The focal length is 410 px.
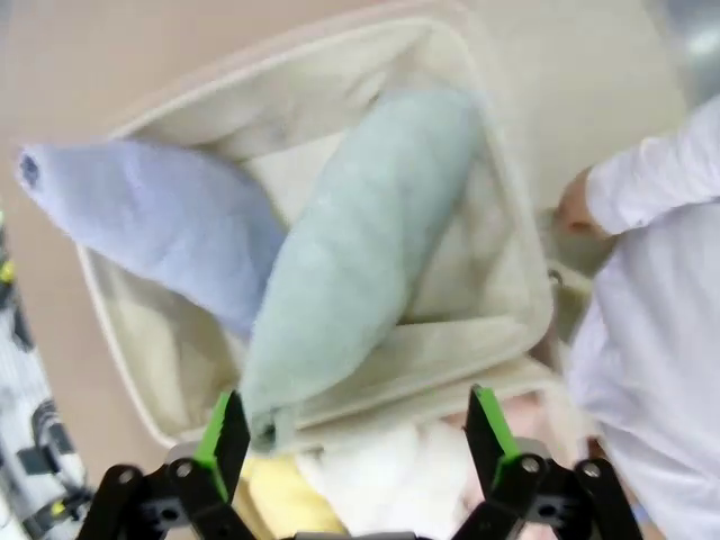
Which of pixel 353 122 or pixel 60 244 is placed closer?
pixel 353 122

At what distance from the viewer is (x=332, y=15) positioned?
321 millimetres

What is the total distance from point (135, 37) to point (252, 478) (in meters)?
0.454

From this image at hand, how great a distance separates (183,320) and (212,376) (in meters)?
0.061

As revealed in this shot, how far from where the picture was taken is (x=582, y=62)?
101.0cm

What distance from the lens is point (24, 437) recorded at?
1.998 ft

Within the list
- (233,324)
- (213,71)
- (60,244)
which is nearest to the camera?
(233,324)

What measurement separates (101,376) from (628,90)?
1.493 metres

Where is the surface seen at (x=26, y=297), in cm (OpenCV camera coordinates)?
(-43.2, 2.5, 40.1)

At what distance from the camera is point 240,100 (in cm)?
24.9

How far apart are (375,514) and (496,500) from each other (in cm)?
19.6

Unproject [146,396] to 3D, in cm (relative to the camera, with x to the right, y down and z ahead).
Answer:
(-15.0, 8.3, 25.2)

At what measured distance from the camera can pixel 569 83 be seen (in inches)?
40.36

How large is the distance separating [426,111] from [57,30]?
492 mm

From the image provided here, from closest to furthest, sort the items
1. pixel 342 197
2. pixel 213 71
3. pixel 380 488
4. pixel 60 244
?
pixel 342 197 → pixel 380 488 → pixel 213 71 → pixel 60 244

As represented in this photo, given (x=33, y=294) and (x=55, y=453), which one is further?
(x=55, y=453)

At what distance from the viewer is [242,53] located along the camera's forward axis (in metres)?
0.335

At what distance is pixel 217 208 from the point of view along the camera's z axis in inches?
10.28

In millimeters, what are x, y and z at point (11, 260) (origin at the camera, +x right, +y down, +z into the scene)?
(-461, -23, 397)

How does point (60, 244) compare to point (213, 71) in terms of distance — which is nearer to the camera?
point (213, 71)

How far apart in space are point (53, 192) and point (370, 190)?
17.2 cm

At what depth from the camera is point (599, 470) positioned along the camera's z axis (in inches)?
3.38

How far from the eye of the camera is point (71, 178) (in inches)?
6.77
